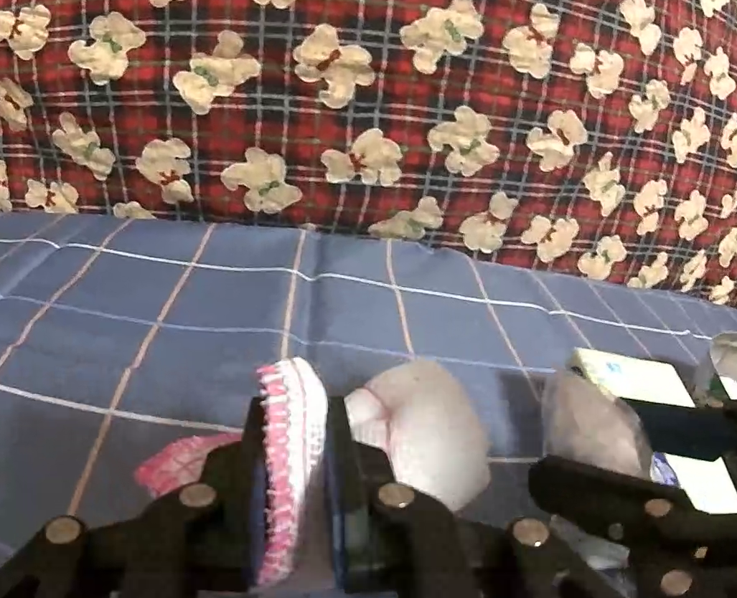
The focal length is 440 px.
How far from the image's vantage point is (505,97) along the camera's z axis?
381 millimetres

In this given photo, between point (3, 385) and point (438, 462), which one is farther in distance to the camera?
point (3, 385)

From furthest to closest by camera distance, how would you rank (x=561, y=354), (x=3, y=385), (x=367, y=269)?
1. (x=367, y=269)
2. (x=561, y=354)
3. (x=3, y=385)

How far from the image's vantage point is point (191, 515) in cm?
6.8

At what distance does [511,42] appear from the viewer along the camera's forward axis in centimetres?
34.9

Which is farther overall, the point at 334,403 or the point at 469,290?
the point at 469,290

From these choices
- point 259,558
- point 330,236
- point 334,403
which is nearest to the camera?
point 259,558

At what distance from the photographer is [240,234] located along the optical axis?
1.337ft

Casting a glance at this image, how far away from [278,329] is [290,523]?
0.212 meters

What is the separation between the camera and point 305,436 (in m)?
0.098

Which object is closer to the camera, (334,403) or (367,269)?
(334,403)

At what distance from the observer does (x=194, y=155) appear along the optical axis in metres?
0.375

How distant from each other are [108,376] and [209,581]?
19.9 cm

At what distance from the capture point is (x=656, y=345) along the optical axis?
1.322ft

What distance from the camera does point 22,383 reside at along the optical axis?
0.190 metres

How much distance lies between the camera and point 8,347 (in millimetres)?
209

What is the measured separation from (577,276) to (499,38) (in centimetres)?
30.0

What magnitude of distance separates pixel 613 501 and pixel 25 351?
30.3cm

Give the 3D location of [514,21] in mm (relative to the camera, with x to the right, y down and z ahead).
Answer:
(148, -256, 336)

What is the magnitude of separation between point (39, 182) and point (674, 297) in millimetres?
852

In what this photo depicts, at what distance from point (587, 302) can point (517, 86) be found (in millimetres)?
241

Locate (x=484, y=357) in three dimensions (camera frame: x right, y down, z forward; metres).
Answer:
(0.088, 0.043, 0.320)

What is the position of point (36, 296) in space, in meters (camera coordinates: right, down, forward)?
(-0.247, -0.002, 0.261)
